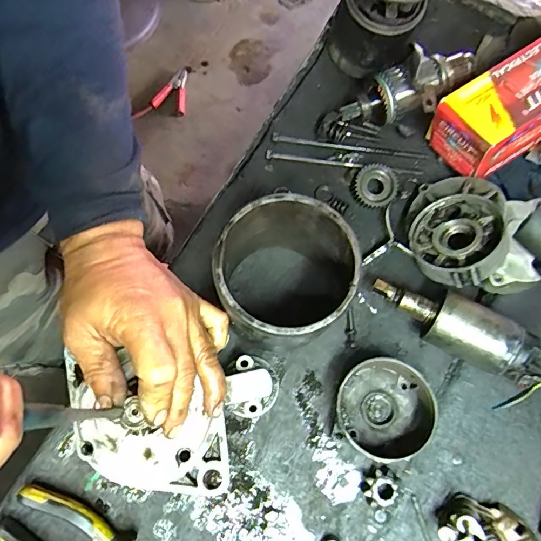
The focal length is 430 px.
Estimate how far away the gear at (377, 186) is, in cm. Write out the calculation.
Opposite edges: (350, 187), (398, 187)
True size ≈ 4.9 cm
Size in pixels = 398 - 350 = 48 px
Depth = focal length * true size / size in pixels = 430 * 4.9 / 48 = 43.9 cm
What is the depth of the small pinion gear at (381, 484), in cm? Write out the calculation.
Opposite edges: (379, 466), (379, 507)
True size ≈ 3.5 cm
Size in pixels = 507 - 466 = 41 px
Depth = focal length * true size / size in pixels = 430 * 3.5 / 41 = 36.7 cm
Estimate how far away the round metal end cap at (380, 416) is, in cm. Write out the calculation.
Opposite edges: (386, 357), (386, 464)
True size ≈ 9.1 cm
Size in pixels = 464 - 357 = 107 px
Depth = focal length * true size / size in pixels = 430 * 9.1 / 107 = 36.6 cm
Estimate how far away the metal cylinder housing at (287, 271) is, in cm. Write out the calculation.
Opposite edges: (286, 192), (286, 350)
True size ≈ 13.4 cm
Size in pixels = 350 - 192 = 158 px
Depth = focal length * true size / size in pixels = 430 * 13.4 / 158 = 36.5 cm
